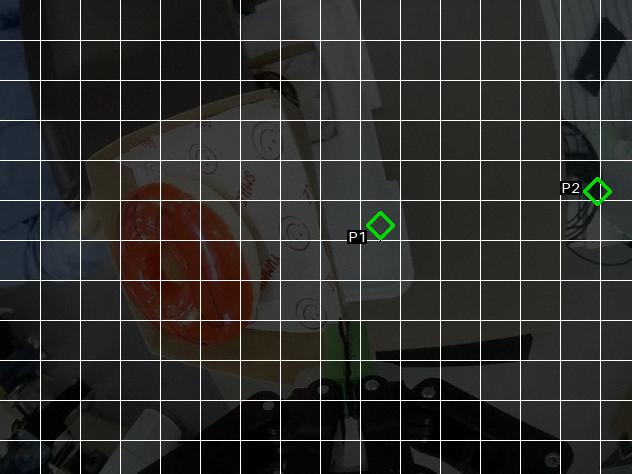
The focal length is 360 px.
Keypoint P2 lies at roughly 50.0 cm from the camera.
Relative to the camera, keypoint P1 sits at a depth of 49.6 cm.
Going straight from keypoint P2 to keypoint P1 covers 43.6 cm.
